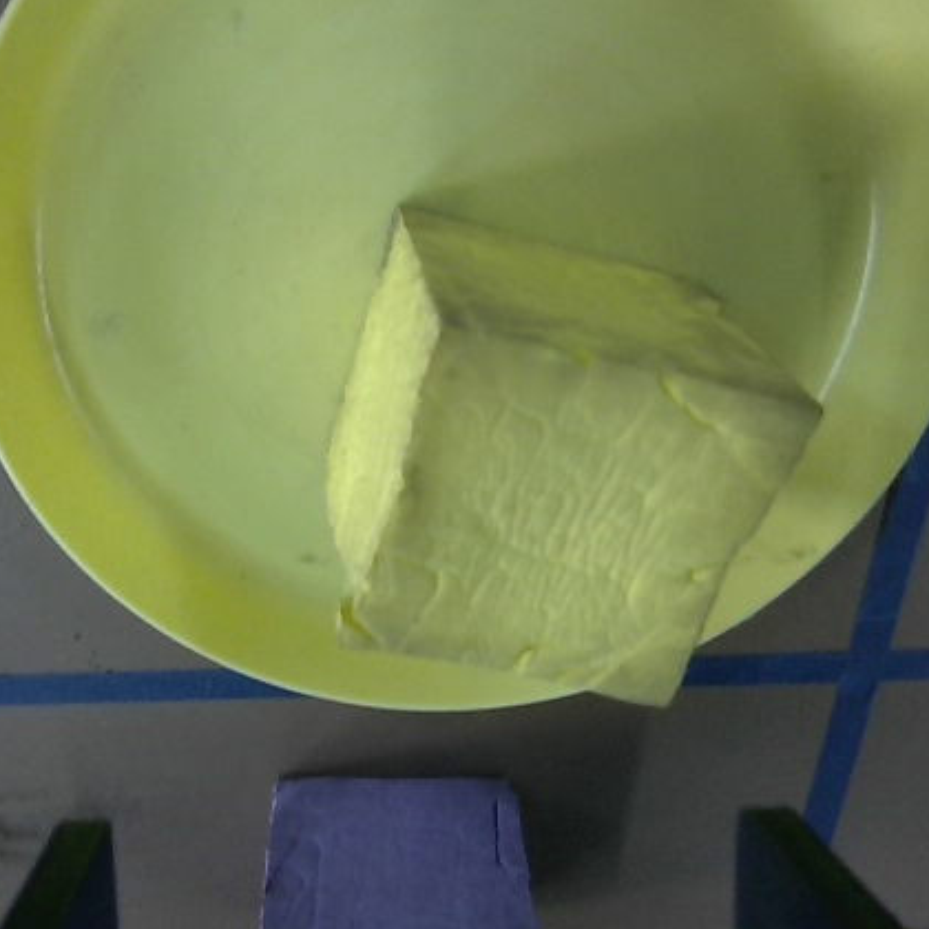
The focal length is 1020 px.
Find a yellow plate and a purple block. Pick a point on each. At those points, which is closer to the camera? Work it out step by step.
Yellow plate: pixel (731, 107), depth ≈ 18.8 cm
Purple block: pixel (397, 877), depth ≈ 24.5 cm
Compare the depths: 18.8 < 24.5
Answer: yellow plate
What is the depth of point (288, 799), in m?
0.265
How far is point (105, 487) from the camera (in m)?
0.218
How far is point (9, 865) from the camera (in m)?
0.288
